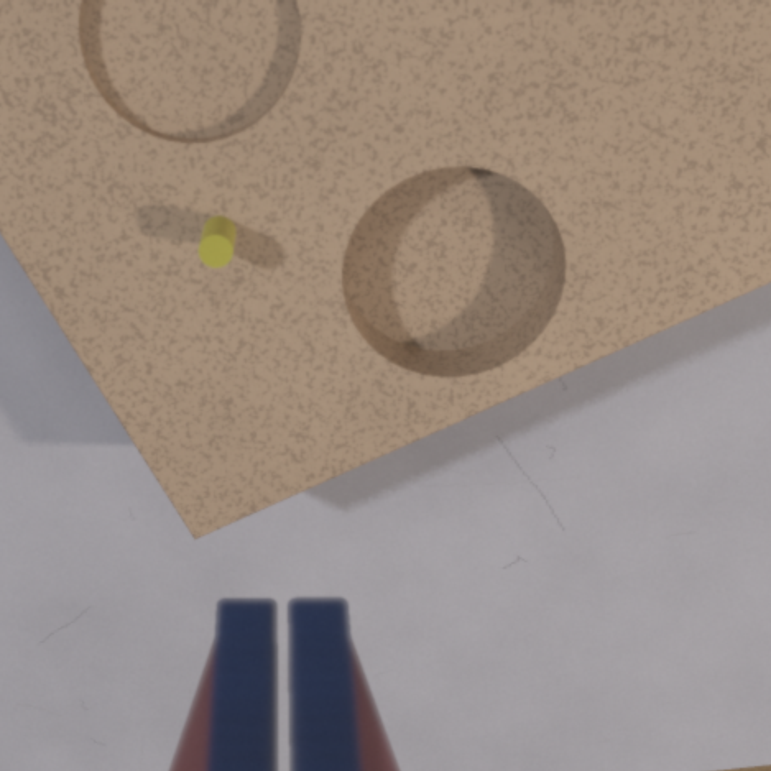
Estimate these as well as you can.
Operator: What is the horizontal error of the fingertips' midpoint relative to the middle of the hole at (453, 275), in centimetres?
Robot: 3.5 cm
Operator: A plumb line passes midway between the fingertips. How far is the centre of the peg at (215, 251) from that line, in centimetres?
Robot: 1.6 cm
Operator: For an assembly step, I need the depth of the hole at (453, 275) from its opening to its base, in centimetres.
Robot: 1.4 cm
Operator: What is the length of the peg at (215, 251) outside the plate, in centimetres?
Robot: 1.2 cm
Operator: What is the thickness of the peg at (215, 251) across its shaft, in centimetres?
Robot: 0.6 cm
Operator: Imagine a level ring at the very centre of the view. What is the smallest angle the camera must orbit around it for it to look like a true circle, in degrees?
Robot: 25°
